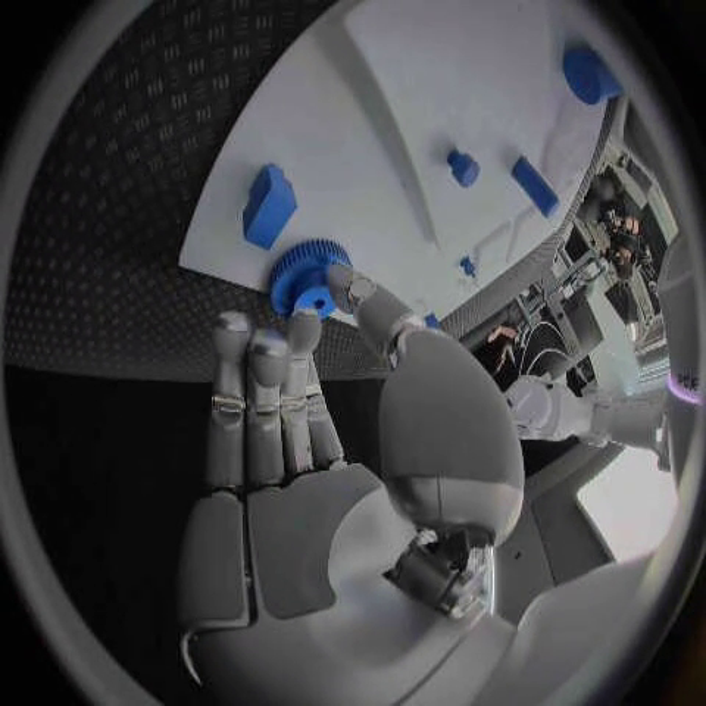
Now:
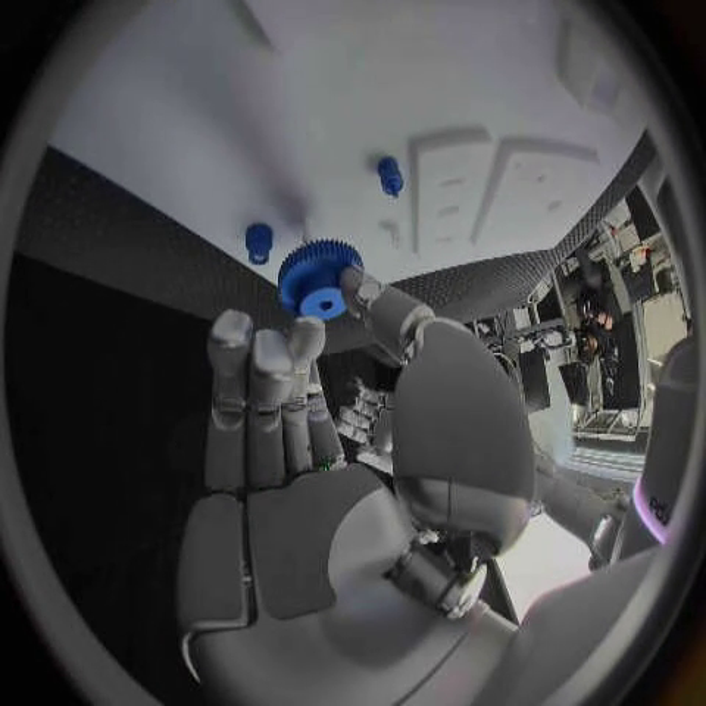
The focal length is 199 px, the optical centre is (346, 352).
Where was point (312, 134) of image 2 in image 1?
[435, 264]
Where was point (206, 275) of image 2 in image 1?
[348, 350]
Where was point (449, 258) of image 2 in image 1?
[493, 276]
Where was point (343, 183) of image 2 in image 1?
[443, 275]
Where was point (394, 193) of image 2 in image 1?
[472, 275]
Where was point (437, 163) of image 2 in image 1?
[488, 249]
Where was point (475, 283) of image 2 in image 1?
[511, 276]
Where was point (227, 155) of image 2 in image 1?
[395, 285]
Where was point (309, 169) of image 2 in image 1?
[430, 277]
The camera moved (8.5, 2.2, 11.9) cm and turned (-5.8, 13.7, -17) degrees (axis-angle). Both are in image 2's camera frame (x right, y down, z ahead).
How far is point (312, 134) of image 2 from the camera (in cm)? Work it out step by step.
Same point in image 1: (435, 264)
Lens distortion: too large to triangulate
Estimated depth: about 8.0 cm
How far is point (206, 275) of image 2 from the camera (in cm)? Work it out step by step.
Same point in image 1: (348, 350)
Lens distortion: too large to triangulate
Estimated depth: about 17.3 cm
